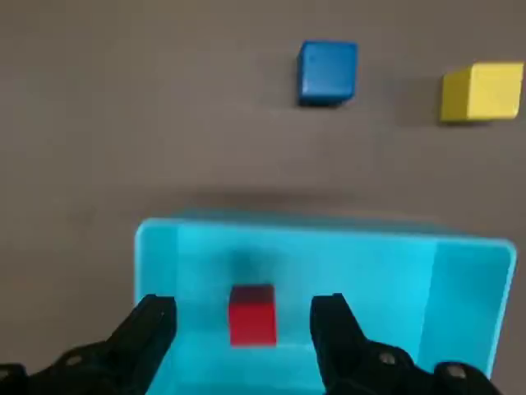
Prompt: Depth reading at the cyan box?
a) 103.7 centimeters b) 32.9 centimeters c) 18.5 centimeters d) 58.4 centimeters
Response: b) 32.9 centimeters

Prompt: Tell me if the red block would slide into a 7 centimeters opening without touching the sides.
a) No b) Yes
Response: b) Yes

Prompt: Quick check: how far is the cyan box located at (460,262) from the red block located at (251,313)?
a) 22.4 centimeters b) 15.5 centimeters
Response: a) 22.4 centimeters

